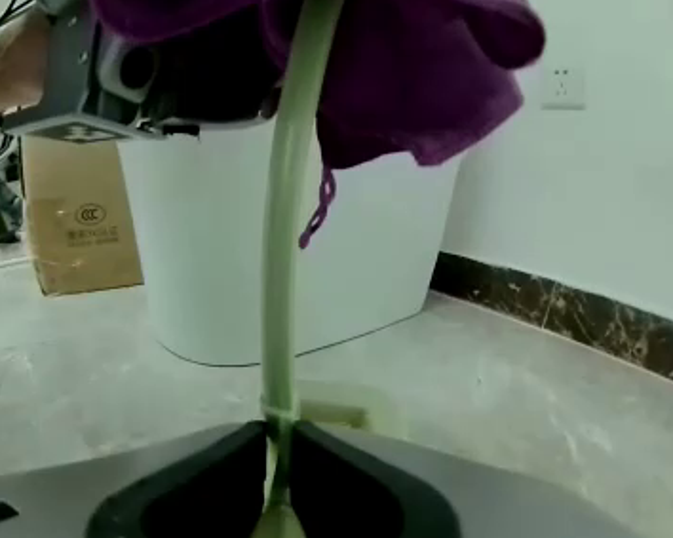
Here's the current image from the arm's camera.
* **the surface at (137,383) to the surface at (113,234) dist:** 0.413 m
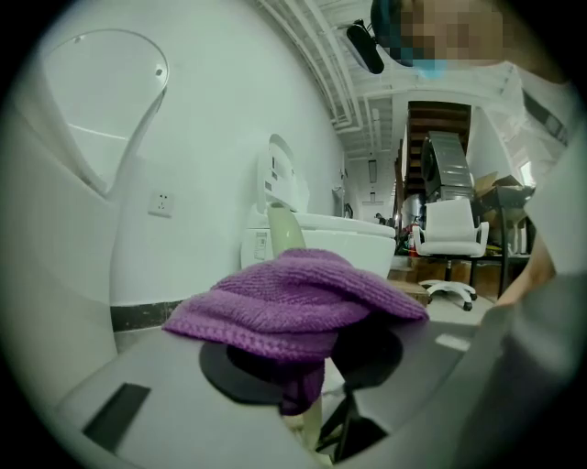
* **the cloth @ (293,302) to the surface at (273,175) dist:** 0.796 m
